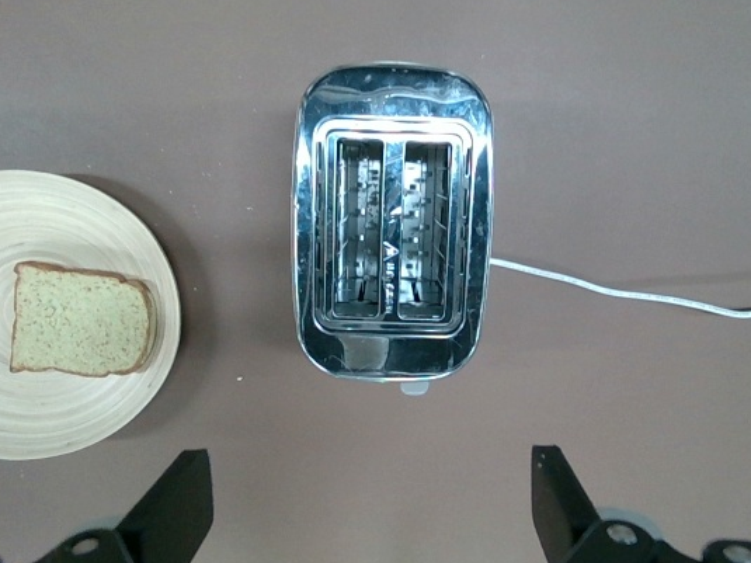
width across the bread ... 15.3 centimeters
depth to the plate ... 56.3 centimeters
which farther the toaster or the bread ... the bread
